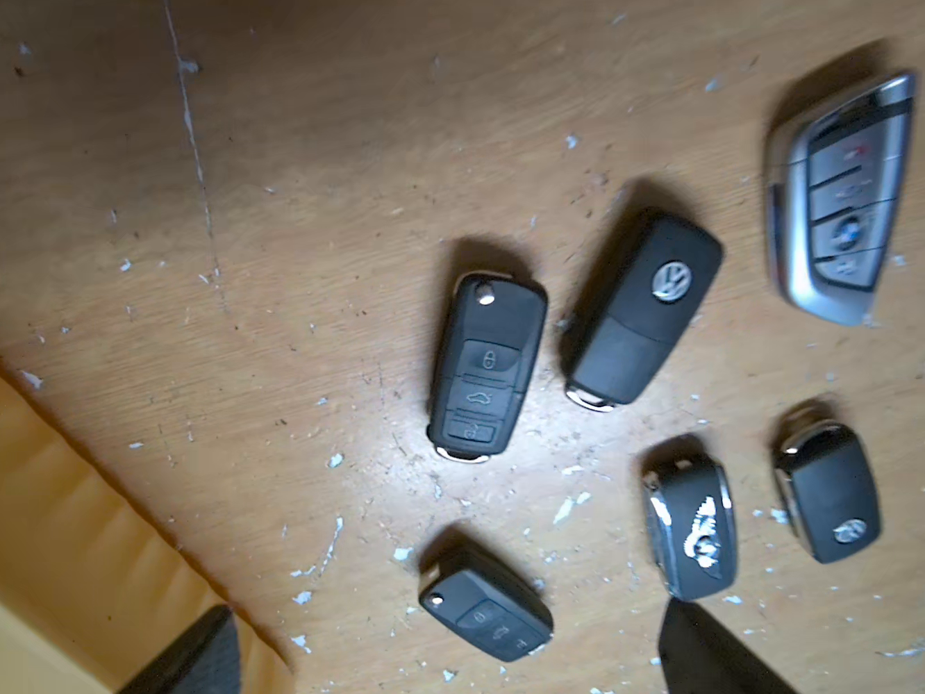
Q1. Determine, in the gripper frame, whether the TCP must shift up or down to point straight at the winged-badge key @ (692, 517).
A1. To aim directly at the winged-badge key @ (692, 517), the end effector must shift, in its own frame, down.

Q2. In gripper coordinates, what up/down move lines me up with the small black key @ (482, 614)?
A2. The gripper's vertical error to the small black key @ (482, 614), expressed in its own frame, is 96mm down.

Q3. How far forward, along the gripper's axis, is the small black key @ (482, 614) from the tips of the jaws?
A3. Measured along the approach axis, the fingertips are short of the small black key @ (482, 614) by 73mm.

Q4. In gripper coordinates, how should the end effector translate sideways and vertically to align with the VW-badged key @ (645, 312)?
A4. To line the gripper up with the VW-badged key @ (645, 312) in its own frame, it should move 68mm right and 30mm up.

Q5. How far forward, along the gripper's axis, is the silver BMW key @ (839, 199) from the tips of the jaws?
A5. Measured along the approach axis, the fingertips are short of the silver BMW key @ (839, 199) by 97mm.

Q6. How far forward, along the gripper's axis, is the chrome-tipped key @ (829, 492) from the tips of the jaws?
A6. Measured along the approach axis, the fingertips are short of the chrome-tipped key @ (829, 492) by 92mm.

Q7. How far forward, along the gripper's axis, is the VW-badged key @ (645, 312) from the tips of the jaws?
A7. Measured along the approach axis, the fingertips are short of the VW-badged key @ (645, 312) by 86mm.

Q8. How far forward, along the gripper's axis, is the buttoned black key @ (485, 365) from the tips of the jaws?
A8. Measured along the approach axis, the fingertips are short of the buttoned black key @ (485, 365) by 80mm.

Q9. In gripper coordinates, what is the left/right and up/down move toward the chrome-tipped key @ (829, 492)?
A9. To center the chrome-tipped key @ (829, 492) on the tool axis, the gripper moves 165mm right and 49mm down.

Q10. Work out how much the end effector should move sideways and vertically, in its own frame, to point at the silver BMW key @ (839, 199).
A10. Aligning the claw with the silver BMW key @ (839, 199) in gripper coordinates takes 130mm right and 63mm up.

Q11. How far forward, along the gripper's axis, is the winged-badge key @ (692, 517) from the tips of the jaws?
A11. Measured along the approach axis, the fingertips are short of the winged-badge key @ (692, 517) by 84mm.

